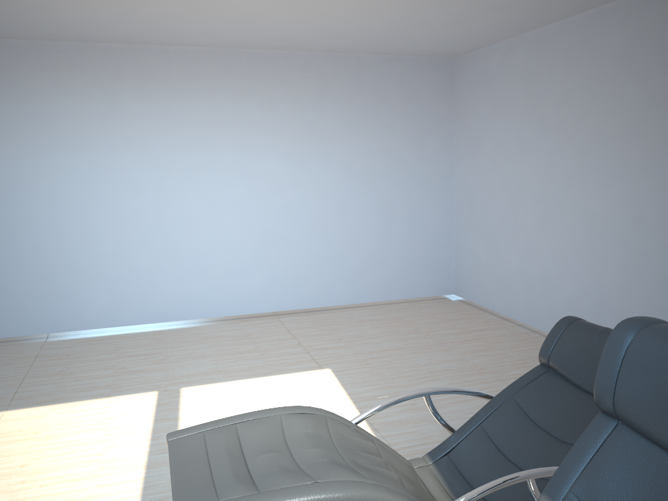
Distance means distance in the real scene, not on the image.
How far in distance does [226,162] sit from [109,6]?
2.11 m

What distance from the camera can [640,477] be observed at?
148cm

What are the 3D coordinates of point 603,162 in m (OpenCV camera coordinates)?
(2.24, -0.73, 4.80)

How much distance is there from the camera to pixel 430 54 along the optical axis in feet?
21.9

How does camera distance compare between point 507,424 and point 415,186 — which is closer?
point 507,424

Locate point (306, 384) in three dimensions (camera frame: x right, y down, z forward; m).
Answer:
(-0.22, 1.05, 4.54)

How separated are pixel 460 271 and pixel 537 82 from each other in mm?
2488

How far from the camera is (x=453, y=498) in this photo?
2.40 meters

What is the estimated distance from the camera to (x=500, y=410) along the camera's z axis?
2.63 m

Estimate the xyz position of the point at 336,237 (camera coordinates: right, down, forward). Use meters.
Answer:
(0.03, -0.15, 6.77)

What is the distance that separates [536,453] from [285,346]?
3.41 meters

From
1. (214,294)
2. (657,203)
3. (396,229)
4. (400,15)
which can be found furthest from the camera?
(396,229)

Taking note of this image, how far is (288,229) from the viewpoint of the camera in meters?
6.57

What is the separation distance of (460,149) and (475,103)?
23.1 inches

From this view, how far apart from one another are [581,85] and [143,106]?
4.20 m

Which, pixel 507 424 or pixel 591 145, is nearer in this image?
pixel 507 424

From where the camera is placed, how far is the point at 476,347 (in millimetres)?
5365

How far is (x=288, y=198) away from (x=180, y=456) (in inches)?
183

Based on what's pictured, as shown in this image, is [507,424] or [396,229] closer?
[507,424]

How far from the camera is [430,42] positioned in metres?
5.99

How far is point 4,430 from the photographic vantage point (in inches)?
151

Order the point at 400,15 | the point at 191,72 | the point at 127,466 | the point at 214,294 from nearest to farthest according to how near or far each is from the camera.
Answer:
the point at 127,466 < the point at 400,15 < the point at 191,72 < the point at 214,294

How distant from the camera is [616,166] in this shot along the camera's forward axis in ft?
15.3
